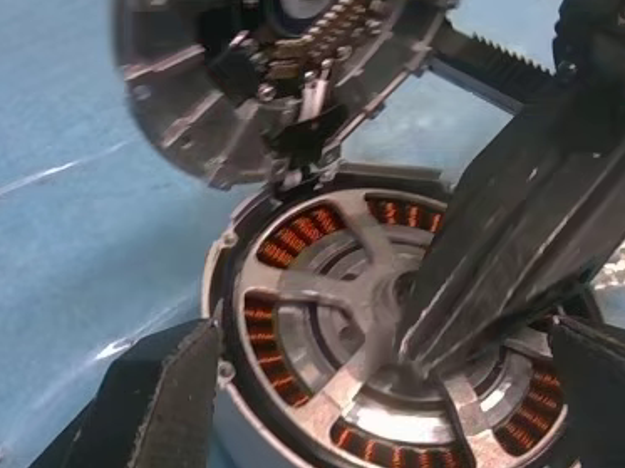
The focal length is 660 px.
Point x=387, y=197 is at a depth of 163 millimetres.
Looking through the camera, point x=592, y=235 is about 121 millimetres away.
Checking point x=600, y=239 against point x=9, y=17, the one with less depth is point x=600, y=239.
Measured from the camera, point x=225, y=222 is 188 millimetres away.
